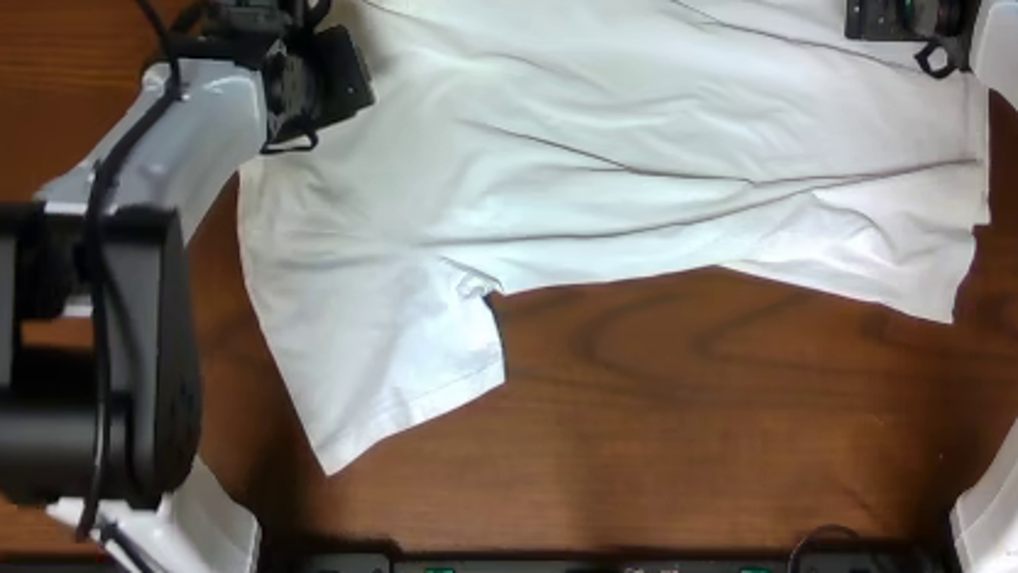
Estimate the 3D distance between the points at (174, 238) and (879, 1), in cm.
59.6
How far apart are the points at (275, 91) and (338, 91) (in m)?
0.17
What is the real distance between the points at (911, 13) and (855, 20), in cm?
7.2
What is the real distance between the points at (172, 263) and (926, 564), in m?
0.51
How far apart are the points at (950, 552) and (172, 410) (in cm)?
48.7
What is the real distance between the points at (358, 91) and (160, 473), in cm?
41.1
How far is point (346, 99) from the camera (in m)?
0.84
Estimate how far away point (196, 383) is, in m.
0.52
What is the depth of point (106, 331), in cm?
47.0
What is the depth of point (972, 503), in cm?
67.6
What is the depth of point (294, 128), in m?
0.85
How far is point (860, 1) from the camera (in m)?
0.89
